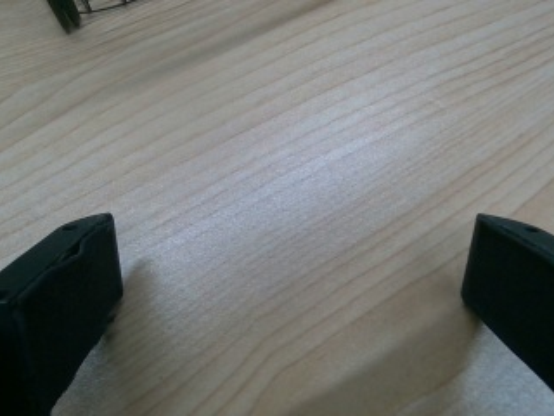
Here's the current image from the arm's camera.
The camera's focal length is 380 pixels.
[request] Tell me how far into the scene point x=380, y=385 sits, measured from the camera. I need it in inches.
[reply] roughly 3.6 in
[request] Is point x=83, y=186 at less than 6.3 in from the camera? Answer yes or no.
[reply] yes
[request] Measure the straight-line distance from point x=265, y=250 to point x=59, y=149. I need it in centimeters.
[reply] roughly 7.2 cm
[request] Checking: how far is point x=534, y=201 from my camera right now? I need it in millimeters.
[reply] roughly 115 mm
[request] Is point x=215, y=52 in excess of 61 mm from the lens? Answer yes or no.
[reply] yes
